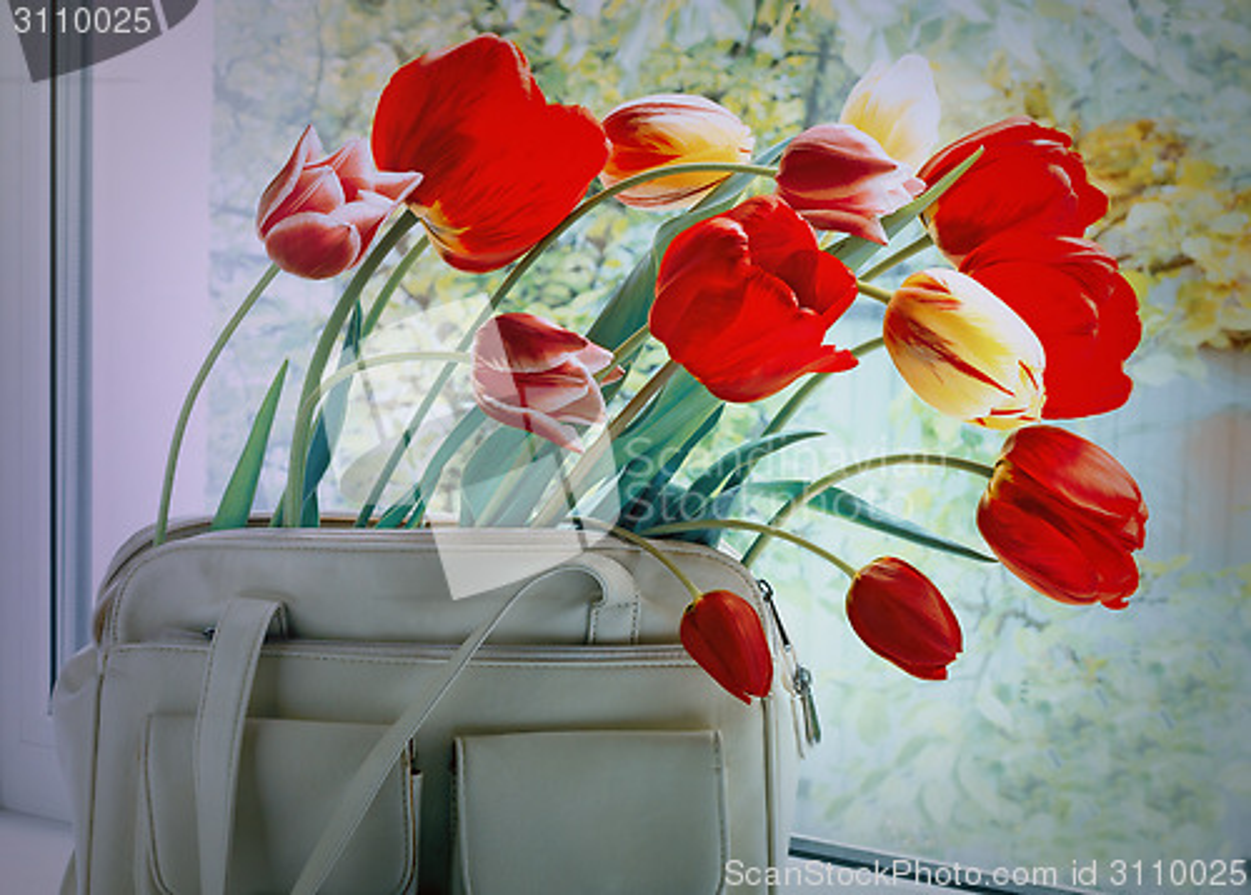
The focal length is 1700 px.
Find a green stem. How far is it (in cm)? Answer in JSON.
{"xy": [511, 283], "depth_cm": 64.2}
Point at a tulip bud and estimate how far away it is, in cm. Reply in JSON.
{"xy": [1064, 518], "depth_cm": 55.8}
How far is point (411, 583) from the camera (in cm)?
65.8
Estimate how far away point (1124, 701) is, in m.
0.87
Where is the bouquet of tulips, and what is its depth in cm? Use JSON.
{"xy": [719, 328], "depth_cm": 53.1}
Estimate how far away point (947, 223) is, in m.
0.57
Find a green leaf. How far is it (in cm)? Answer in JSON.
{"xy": [869, 516], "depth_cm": 66.3}
